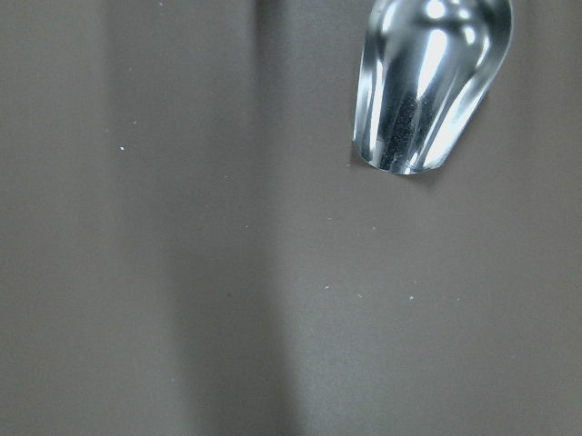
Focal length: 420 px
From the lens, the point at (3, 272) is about 35 cm away.
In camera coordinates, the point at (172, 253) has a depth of 34 cm.
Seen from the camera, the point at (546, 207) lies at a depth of 32 cm.
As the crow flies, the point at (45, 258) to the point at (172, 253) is 11 cm.
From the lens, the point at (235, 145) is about 34 cm away.
